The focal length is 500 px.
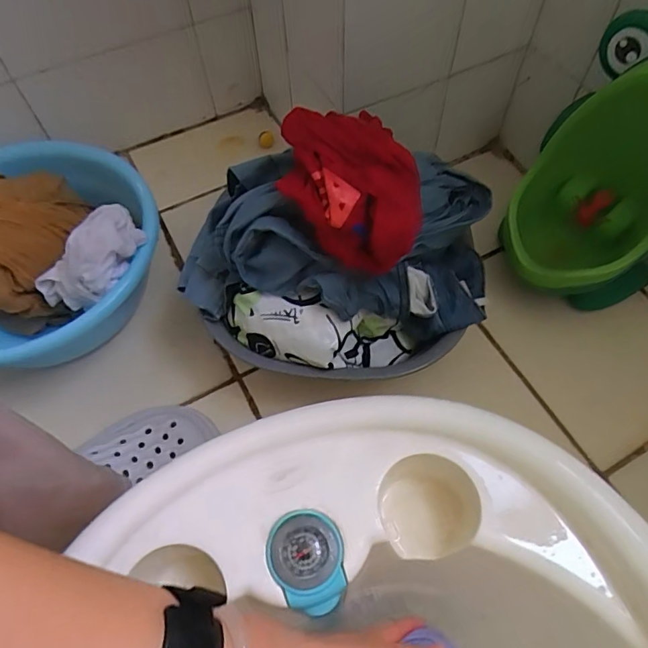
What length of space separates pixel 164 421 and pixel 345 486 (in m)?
0.26

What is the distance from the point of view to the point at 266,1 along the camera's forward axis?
2.433ft

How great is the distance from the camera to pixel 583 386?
2.009 ft

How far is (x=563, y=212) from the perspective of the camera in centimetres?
61.4

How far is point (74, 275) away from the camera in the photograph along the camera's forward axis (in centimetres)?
53.7

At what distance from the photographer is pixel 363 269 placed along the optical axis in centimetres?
45.1

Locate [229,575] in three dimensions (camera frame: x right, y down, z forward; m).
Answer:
(-0.061, 0.162, 0.320)

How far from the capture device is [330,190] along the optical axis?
40.7cm

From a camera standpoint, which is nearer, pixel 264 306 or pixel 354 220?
pixel 354 220

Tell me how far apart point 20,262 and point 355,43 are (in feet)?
1.48

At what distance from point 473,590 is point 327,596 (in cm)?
17.6

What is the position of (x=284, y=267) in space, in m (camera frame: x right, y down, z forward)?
(-0.037, -0.053, 0.467)

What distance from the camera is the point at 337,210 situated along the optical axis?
15.98 inches

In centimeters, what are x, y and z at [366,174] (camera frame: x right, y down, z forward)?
(3.4, -12.0, 40.2)

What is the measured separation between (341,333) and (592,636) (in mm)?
326

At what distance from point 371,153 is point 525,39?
422mm

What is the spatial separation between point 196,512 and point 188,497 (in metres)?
0.01

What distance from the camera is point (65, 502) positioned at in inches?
14.30

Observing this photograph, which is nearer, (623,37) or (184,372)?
(623,37)

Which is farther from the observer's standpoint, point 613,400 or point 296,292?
point 613,400

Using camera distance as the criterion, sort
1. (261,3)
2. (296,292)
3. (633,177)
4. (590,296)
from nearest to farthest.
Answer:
(296,292) < (633,177) < (590,296) < (261,3)

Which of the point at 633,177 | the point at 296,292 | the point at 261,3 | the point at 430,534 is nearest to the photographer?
the point at 430,534

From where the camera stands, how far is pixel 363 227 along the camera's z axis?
16.13 inches
